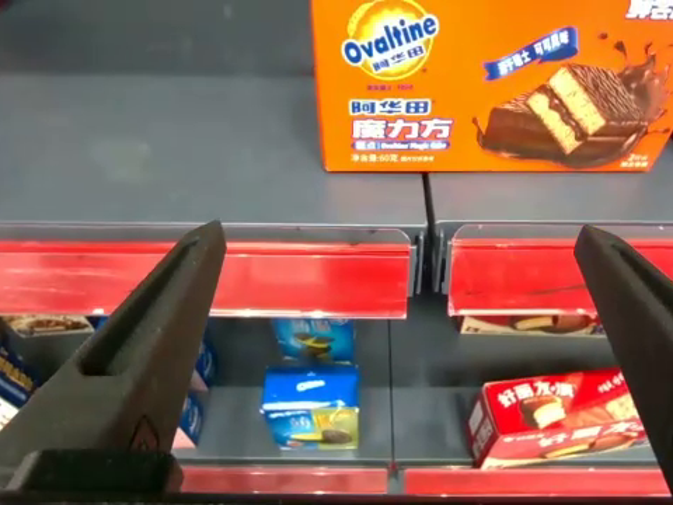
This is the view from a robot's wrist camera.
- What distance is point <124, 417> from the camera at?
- 0.073 metres
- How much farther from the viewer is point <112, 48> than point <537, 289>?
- 0.123 metres
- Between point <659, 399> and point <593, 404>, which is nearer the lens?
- point <659, 399>
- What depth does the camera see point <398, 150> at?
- 0.227 metres
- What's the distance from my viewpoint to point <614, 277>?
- 0.100 metres
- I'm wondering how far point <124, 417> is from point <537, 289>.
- 0.198 metres
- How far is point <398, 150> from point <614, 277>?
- 0.143 metres
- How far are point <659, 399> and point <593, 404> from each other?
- 0.433 metres
